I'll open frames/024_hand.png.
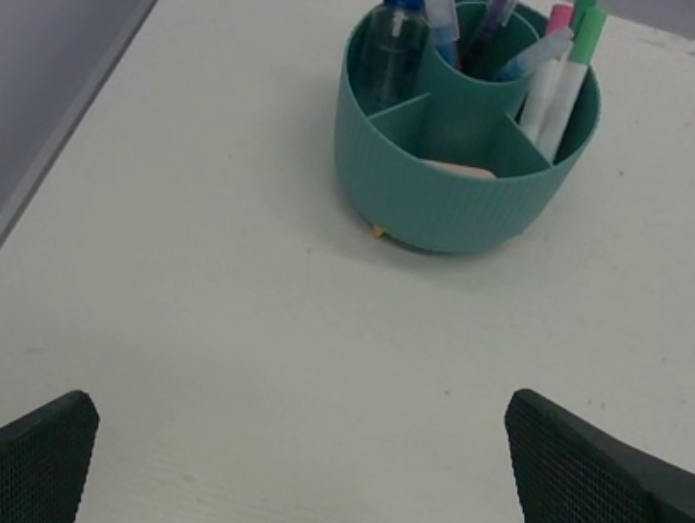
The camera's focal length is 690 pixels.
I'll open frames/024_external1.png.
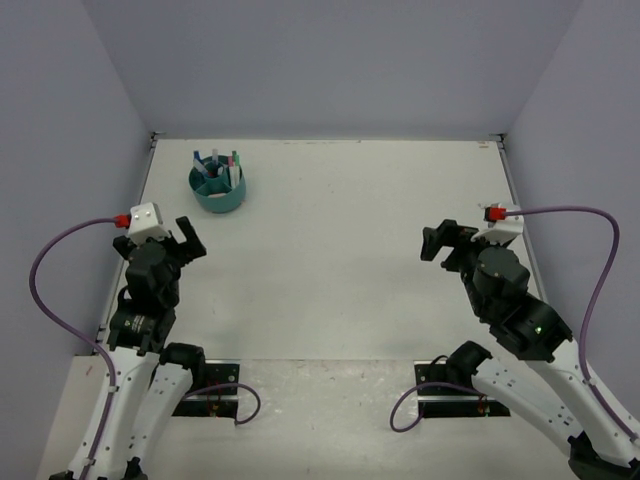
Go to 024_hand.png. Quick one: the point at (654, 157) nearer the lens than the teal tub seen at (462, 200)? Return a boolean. false
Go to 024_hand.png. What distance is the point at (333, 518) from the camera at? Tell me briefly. About 0.354 m from the camera.
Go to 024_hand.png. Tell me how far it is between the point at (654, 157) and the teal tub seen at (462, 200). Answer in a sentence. The distance is about 0.217 m.
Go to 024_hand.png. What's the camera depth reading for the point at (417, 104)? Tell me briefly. Somewhere near 0.389 m.
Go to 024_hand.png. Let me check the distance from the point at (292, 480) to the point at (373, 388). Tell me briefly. About 0.071 m apart.
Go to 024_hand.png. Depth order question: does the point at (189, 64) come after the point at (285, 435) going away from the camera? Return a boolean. true
